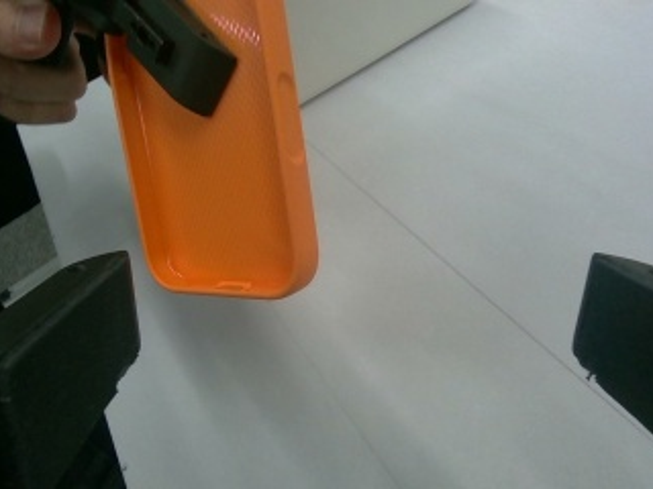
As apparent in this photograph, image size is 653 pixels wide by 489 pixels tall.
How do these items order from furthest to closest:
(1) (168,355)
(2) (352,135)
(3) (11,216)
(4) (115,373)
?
(3) (11,216) → (2) (352,135) → (1) (168,355) → (4) (115,373)

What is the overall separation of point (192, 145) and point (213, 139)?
0.035 feet

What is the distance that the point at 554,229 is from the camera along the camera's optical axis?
0.245 meters

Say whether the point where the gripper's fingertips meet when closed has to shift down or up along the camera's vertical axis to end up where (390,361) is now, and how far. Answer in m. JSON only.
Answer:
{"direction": "down", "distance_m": 0.052}

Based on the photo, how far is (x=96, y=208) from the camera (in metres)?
0.343

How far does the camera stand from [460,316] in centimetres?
22.8

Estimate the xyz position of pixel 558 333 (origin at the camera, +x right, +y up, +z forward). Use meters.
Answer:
(0.110, -0.042, 0.213)

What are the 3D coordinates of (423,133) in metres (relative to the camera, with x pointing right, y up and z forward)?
(0.067, 0.077, 0.310)

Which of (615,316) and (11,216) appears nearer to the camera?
(615,316)

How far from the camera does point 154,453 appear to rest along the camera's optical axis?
223 mm

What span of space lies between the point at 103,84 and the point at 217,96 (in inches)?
15.26

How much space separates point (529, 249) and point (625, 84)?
147mm

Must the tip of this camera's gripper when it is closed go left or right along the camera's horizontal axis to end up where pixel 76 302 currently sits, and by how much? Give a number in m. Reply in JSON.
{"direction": "left", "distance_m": 0.044}

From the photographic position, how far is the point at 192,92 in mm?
140

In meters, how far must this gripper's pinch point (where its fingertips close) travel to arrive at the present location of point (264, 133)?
0.056

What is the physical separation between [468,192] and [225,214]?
16.9 cm

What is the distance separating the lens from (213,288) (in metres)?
0.162

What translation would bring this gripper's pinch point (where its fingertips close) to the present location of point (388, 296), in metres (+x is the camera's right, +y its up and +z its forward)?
(0.028, -0.022, 0.132)

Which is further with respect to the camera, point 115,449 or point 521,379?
point 115,449

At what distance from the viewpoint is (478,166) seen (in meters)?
0.282

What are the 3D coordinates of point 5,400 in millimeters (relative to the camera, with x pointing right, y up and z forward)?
(-39, -19, 53)

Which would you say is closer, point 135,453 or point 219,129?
point 219,129

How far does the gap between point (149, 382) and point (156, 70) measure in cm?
17.5

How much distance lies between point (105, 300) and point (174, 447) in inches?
7.03

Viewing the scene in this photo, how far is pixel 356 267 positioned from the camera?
0.259 metres

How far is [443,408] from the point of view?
20.5cm

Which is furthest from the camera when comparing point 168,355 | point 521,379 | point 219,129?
point 168,355
